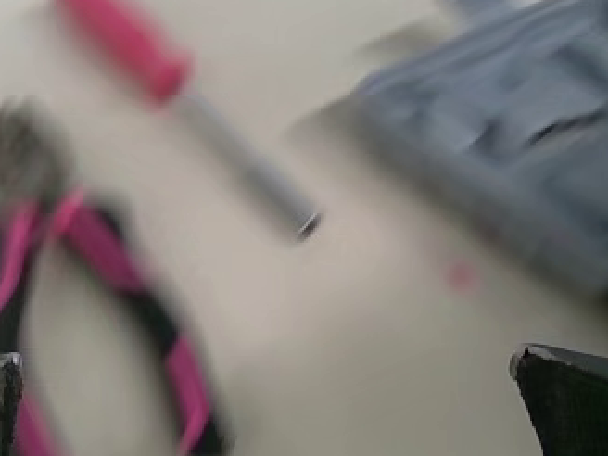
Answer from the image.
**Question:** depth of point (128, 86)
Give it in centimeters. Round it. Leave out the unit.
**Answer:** 29

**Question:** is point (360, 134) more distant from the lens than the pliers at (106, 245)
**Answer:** Yes.

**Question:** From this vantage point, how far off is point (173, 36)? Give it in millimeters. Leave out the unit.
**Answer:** 329

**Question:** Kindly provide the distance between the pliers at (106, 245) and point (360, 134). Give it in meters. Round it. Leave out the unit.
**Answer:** 0.12

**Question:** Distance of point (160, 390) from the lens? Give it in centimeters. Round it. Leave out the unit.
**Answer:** 19

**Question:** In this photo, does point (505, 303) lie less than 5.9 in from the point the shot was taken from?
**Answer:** No.

